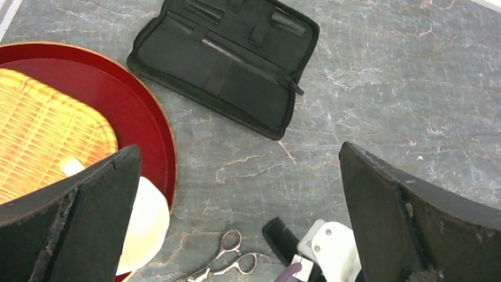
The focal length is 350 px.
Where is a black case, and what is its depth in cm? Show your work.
Location: (224, 44)
Edges: (160, 12), (300, 78)
Apparent size = sqrt((300 - 160)**2 + (78 - 12)**2) = 155 px
True size ~ 21.7 cm
Depth = focal length * true size / apparent size = 350 * 21.7 / 155 = 49.0 cm
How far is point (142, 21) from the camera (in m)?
0.47
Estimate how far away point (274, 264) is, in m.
0.43
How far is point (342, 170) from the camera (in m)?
0.14
